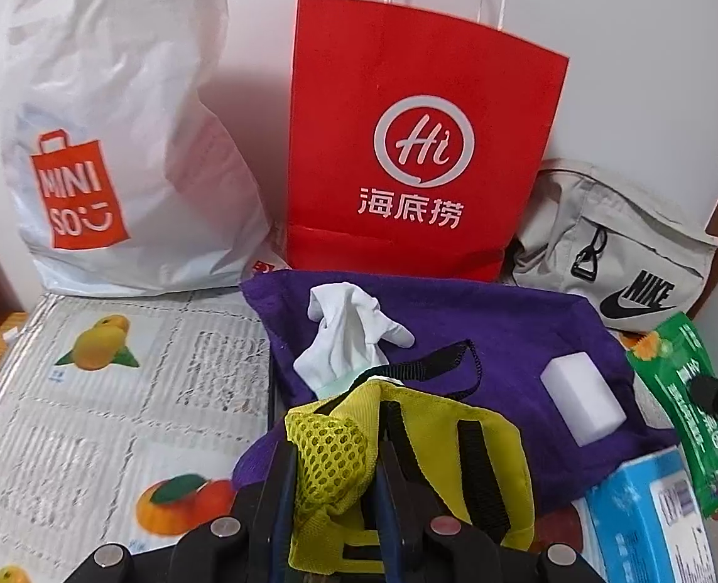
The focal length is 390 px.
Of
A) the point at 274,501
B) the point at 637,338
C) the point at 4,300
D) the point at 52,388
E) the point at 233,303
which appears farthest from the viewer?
the point at 4,300

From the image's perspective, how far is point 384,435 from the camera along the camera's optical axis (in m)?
0.119

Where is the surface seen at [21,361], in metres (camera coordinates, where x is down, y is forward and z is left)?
(0.049, 0.253, 0.313)

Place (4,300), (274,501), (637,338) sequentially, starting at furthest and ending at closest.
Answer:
(4,300) > (637,338) > (274,501)

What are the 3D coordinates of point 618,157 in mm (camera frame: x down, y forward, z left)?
(-207, 439, -369)

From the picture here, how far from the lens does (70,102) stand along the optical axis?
18.6 cm

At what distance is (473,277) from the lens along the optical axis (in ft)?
1.316

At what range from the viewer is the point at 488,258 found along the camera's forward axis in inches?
15.32

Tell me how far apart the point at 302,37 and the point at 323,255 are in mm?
216

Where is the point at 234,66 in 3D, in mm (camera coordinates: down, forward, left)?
(-252, 354, 127)

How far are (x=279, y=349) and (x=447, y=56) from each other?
0.874 feet

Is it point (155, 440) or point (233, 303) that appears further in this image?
point (233, 303)

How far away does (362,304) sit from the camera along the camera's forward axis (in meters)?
0.288

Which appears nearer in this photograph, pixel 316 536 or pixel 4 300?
pixel 316 536

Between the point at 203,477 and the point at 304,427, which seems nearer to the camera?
the point at 304,427

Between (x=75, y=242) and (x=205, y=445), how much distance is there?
20.1cm

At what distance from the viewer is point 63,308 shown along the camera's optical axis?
12.18 inches

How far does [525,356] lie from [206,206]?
1.049ft

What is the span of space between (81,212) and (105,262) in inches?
2.14

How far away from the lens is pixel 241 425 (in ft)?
0.837

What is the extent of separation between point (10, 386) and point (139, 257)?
0.567ft

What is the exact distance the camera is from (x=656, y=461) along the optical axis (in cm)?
21.2

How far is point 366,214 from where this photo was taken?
36.0 centimetres
